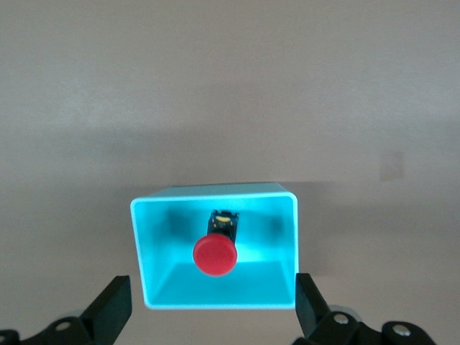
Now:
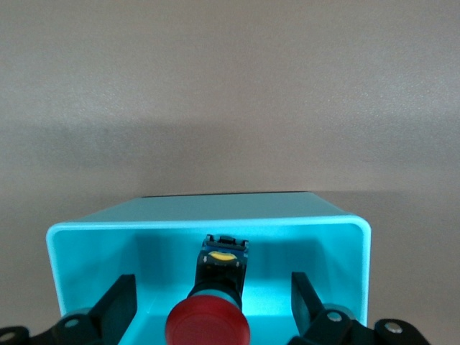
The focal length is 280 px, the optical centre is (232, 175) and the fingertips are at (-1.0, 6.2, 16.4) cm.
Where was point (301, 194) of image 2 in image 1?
[269, 183]
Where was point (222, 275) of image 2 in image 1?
[222, 229]
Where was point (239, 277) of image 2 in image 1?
[232, 231]
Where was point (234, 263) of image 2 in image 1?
[229, 223]
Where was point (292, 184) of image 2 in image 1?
[264, 177]
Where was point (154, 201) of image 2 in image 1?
[181, 188]
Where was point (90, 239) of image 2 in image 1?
[148, 211]
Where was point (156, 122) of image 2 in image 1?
[177, 128]
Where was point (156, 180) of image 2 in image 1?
[180, 174]
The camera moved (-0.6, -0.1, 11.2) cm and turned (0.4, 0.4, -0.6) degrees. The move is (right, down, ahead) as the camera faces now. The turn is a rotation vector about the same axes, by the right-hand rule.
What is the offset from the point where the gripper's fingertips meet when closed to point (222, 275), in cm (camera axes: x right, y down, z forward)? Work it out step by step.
Same point in image 1: (222, 229)
Lens distortion: small
With the camera's turn undone = (222, 229) rotated by (-0.4, -0.4, 0.6) degrees = (219, 231)
Shift in y = 231 - 275 = -44 px
Pixels from centre = 231 - 175 = 56 px
Depth = (focal length * move down - pixels from centre * move ahead) / shift = (280 * (-0.1) - 56 * 11.2) / (-44) = (-28 - 627.2) / (-44) = -655.2 / (-44) = 14.9 cm
Right of the camera = (x - centre x) * depth / focal length = (222 - 232) * 14.9 / 280 = -0.5 cm
Down from the camera = (y - centre y) * depth / focal length = (275 - 175) * 14.9 / 280 = 5.3 cm
From the fingertips = (right, down, depth) - fingertips = (-0.5, 5.3, 14.9) - (-1.0, 6.2, 16.4) = (0.5, -0.9, -1.5) cm
Would the fingertips close on that exact spot? maybe
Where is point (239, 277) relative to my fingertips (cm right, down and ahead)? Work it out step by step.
Same point in image 1: (232, 231)
Lens distortion: small
With the camera's turn undone = (232, 231) rotated by (-0.4, -0.4, 0.6) degrees = (229, 233)
Shift in y = 233 - 277 = -44 px
Pixels from centre = 233 - 175 = 58 px
Depth = (focal length * move down - pixels from centre * move ahead) / shift = (280 * (-0.1) - 58 * 11.2) / (-44) = (-28 - 649.6) / (-44) = -677.6 / (-44) = 15.4 cm
Right of the camera = (x - centre x) * depth / focal length = (239 - 232) * 15.4 / 280 = 0.4 cm
Down from the camera = (y - centre y) * depth / focal length = (277 - 175) * 15.4 / 280 = 5.6 cm
From the fingertips = (right, down, depth) - fingertips = (0.4, 5.6, 15.4) - (-1.0, 6.2, 16.4) = (1.4, -0.6, -1.0) cm
Would the fingertips close on that exact spot? yes
